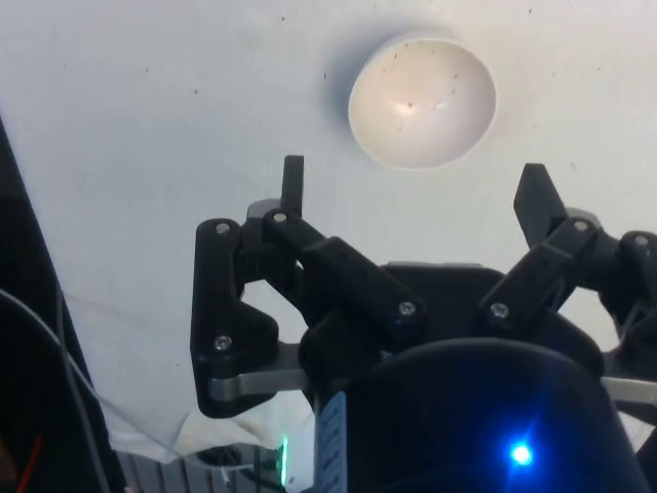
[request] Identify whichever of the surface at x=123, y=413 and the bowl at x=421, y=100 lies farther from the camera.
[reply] surface at x=123, y=413
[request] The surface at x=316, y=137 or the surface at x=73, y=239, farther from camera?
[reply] surface at x=73, y=239
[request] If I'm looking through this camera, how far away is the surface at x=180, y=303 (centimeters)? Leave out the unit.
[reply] 75.6
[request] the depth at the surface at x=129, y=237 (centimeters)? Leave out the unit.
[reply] 68.2
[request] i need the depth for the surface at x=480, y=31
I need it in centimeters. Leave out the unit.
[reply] 50.7
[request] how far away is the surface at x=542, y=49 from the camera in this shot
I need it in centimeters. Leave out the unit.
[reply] 51.7
